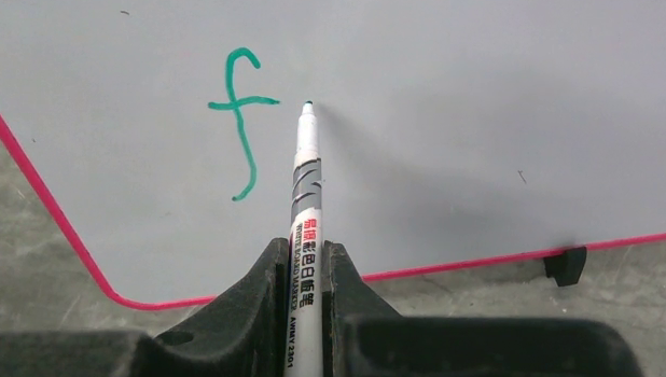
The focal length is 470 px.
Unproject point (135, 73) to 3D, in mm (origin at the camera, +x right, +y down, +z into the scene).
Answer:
(-80, -47, 190)

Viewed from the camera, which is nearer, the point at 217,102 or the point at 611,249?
the point at 217,102

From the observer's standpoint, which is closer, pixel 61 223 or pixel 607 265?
pixel 61 223

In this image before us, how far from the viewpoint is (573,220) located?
27.1 centimetres

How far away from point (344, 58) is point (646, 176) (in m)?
0.183

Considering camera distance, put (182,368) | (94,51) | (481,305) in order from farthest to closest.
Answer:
(481,305) > (94,51) > (182,368)

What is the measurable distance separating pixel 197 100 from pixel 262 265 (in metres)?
0.103

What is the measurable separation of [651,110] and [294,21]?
0.176 meters

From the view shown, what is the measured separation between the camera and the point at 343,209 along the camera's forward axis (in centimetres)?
24.8

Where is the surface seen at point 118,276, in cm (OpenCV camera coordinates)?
(-12.3, 5.0, 26.5)

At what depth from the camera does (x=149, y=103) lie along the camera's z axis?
19.9 cm

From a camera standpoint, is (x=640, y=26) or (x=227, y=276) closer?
(x=640, y=26)

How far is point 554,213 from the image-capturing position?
266 millimetres

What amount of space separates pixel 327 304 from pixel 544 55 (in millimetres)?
155

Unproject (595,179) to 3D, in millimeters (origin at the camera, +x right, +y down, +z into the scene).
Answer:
(142, -5, 252)

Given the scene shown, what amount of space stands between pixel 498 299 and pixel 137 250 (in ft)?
0.742

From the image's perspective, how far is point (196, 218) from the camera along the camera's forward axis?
0.795ft

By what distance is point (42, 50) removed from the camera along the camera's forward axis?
0.588 ft

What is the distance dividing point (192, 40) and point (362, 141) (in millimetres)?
87

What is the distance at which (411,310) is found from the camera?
304mm

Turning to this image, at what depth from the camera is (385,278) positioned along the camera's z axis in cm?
28.7

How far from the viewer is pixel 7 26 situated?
17.2cm

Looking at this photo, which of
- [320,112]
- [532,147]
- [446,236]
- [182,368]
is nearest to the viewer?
[182,368]
